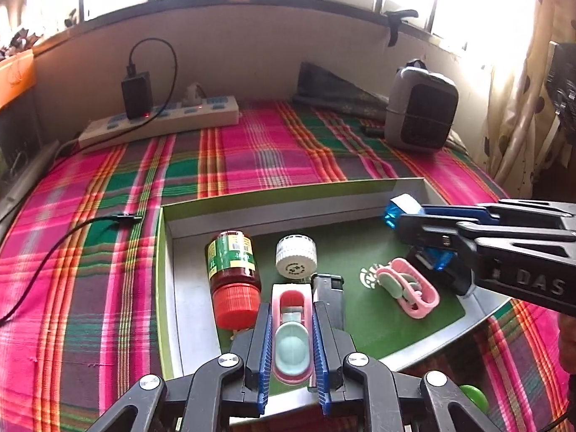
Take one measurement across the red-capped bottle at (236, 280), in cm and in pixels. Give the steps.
True size ≈ 2.9 cm
Edges: (210, 284), (259, 277)
Apparent size = √((259 − 210)² + (284 − 277)²) = 49 px
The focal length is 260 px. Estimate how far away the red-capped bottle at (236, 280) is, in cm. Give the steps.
Depth = focal length × true size ÷ apparent size = 260 × 2.9 ÷ 49 = 15.4 cm
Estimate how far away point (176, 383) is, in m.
0.07
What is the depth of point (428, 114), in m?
0.30
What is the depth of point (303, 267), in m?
0.17
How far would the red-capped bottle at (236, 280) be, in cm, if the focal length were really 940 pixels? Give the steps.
Depth = focal length × true size ÷ apparent size = 940 × 2.9 ÷ 49 = 55.6 cm
